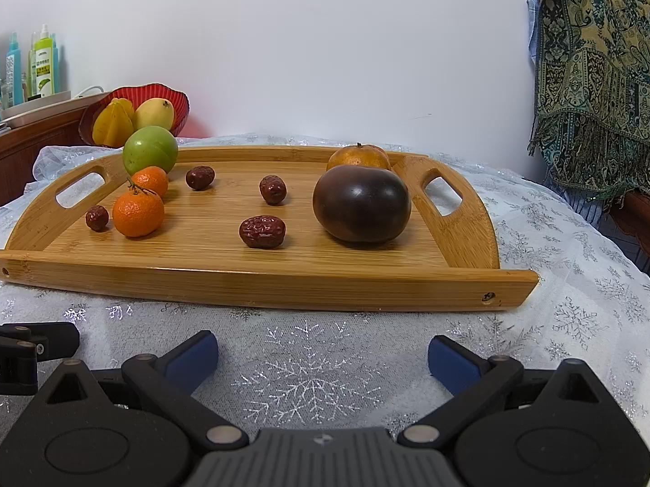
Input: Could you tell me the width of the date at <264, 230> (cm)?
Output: 2.0 cm
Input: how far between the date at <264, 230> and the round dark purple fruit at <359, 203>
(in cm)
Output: 6.0 cm
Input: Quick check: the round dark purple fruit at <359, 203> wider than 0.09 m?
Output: no
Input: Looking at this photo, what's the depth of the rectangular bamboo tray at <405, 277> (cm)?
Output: 16.2 cm
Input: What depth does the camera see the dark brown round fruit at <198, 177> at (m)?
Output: 0.288 m
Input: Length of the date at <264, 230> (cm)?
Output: 2.9 cm
